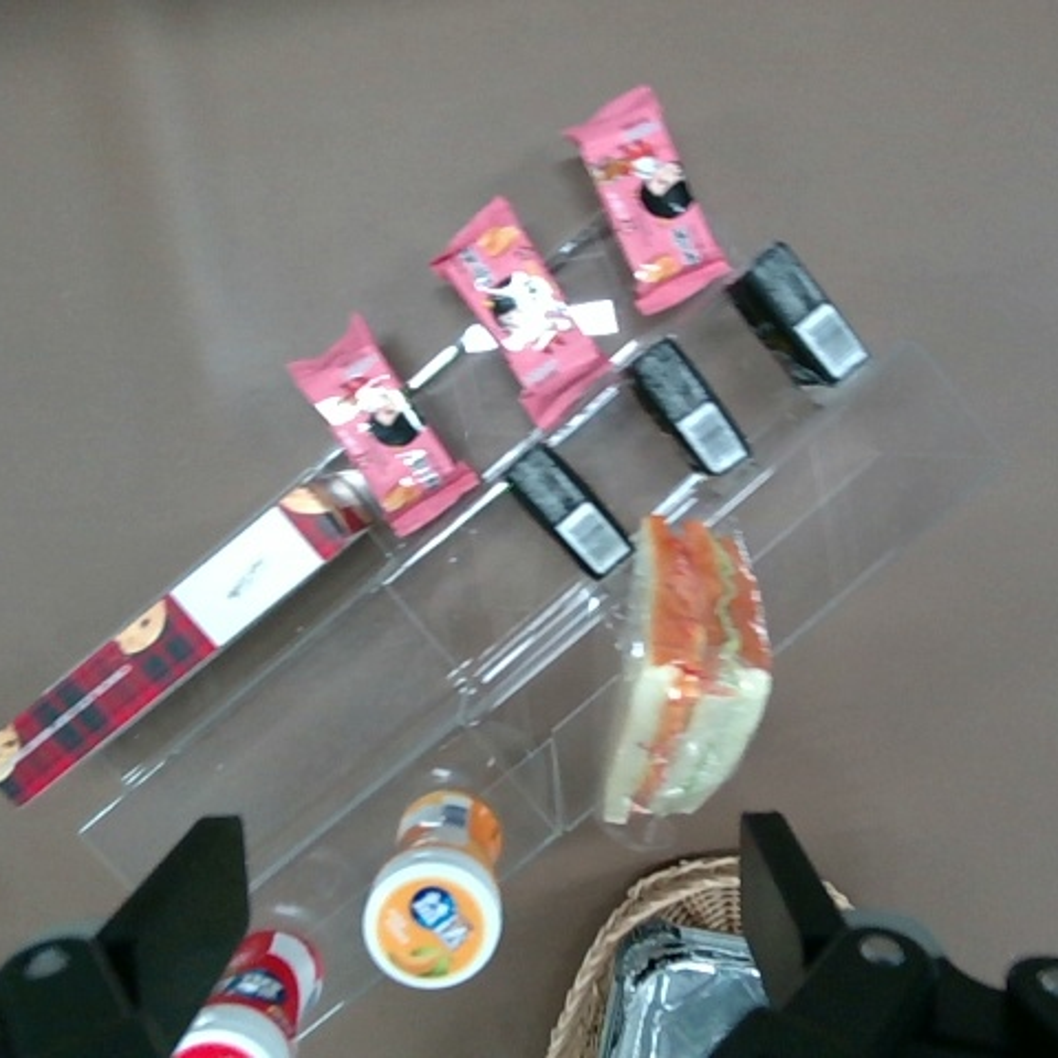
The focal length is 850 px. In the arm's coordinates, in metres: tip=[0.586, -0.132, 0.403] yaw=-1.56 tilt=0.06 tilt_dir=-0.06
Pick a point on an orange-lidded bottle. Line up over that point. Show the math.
Orange-lidded bottle: at (435, 918)
Spot straight below the gripper: (540, 567)
Error right in the picture ≈ -0.041 m
Error up in the picture ≈ -0.115 m
Picture right, in the arm's axes = (cos(yaw), sin(yaw)) = (cos(-1.56), sin(-1.56)) = (0.011, -1.000)
Picture up, in the arm's axes = (-sin(yaw), cos(yaw)) = (1.000, 0.011)
Move = error right * picture right + error up * picture up = -0.041 * (0.011, -1.000) + (-0.115) * (1.000, 0.011) = (-0.115, 0.040) m
New position = tip + move = (0.586, -0.132) + (-0.115, 0.040) = (0.471, -0.092) m
Distance to move = sqrt((-0.115)^2 + 0.040^2) = 0.122 m
Already lined up (within 0.02 m)? 0.122 >= 0.02, so no
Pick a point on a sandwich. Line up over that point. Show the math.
Sandwich: at (695, 673)
Spot straight below the gripper: (540, 567)
Error right in the picture ≈ 0.062 m
Error up in the picture ≈ -0.013 m
Picture right, in the arm's axes = (cos(yaw), sin(yaw)) = (cos(-1.56), sin(-1.56)) = (0.011, -1.000)
Picture up, in the arm's axes = (-sin(yaw), cos(yaw)) = (1.000, 0.011)
Move = error right * picture right + error up * picture up = 0.062 * (0.011, -1.000) + (-0.013) * (1.000, 0.011) = (-0.012, -0.062) m
New position = tip + move = (0.586, -0.132) + (-0.012, -0.062) = (0.574, -0.194) m
Distance to move = sqrt((-0.012)^2 + (-0.062)^2) = 0.063 m
Already lined up (within 0.02 m)? 0.063 >= 0.02, so no
